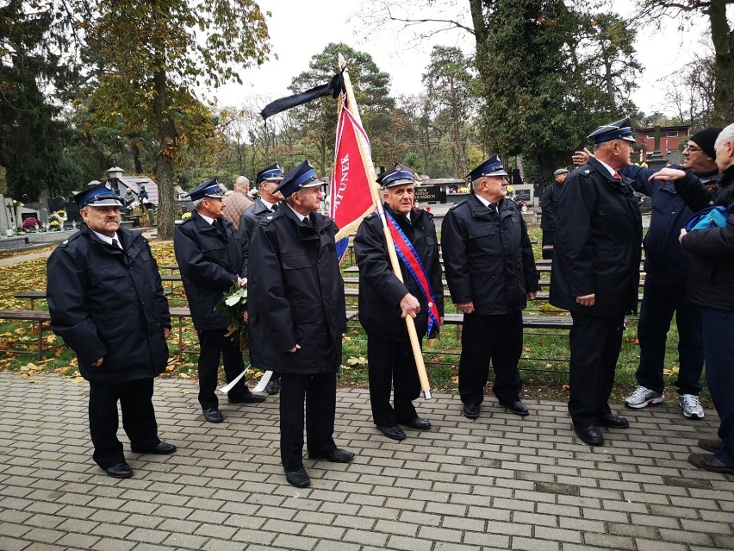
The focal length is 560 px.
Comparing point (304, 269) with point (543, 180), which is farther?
point (543, 180)

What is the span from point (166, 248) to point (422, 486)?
16.8m

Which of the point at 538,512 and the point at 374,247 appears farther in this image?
the point at 374,247

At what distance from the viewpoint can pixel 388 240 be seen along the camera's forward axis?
174 inches

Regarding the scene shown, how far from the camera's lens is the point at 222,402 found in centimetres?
573

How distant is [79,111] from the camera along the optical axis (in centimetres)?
3253

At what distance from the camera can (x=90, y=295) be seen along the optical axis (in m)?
4.07

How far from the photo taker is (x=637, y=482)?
371 cm

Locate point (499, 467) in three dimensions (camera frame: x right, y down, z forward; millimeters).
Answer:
(954, 1386, 4020)

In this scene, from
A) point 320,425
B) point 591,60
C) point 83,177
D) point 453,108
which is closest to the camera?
point 320,425

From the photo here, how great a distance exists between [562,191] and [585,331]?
3.67ft

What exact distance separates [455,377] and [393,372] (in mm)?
1459

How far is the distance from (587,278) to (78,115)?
114 ft

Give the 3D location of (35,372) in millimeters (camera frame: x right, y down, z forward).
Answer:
(-4185, 1219, 7039)

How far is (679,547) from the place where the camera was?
3.00 meters

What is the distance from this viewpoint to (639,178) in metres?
5.10

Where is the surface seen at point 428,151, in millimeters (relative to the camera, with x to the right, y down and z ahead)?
(6502, -13095, 58812)

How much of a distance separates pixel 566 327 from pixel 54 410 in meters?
5.22

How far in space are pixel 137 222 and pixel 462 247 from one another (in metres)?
27.6

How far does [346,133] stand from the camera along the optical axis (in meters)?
4.96

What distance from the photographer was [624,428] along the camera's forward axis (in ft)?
15.0

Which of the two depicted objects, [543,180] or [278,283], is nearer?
[278,283]

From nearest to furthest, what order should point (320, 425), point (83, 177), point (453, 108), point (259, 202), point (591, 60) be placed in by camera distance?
point (320, 425)
point (259, 202)
point (591, 60)
point (83, 177)
point (453, 108)
